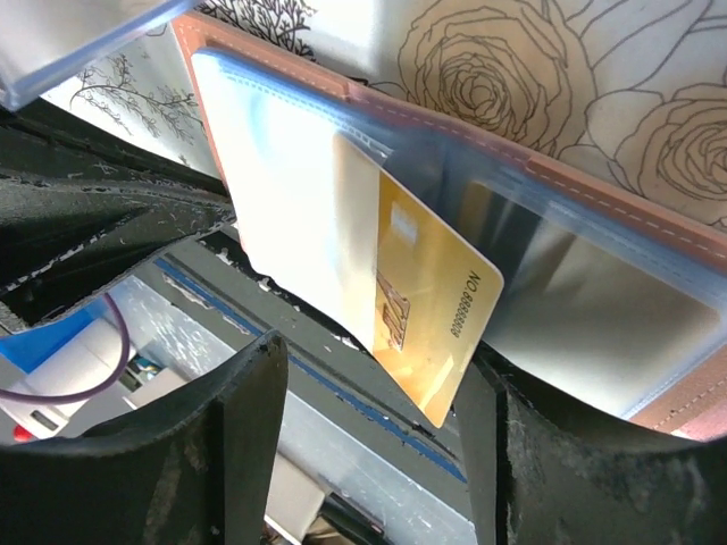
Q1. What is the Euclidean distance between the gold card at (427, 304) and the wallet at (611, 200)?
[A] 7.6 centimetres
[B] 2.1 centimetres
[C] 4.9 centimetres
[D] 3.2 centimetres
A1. C

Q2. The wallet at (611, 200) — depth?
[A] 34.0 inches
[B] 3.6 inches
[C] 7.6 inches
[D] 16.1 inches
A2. B

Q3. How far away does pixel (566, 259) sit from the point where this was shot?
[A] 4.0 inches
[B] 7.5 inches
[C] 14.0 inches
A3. A

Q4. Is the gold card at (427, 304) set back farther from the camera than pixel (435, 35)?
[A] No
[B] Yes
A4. B

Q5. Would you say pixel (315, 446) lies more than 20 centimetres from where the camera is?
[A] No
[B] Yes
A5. B

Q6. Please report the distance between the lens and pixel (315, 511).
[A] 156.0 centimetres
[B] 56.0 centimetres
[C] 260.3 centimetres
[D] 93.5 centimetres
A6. B

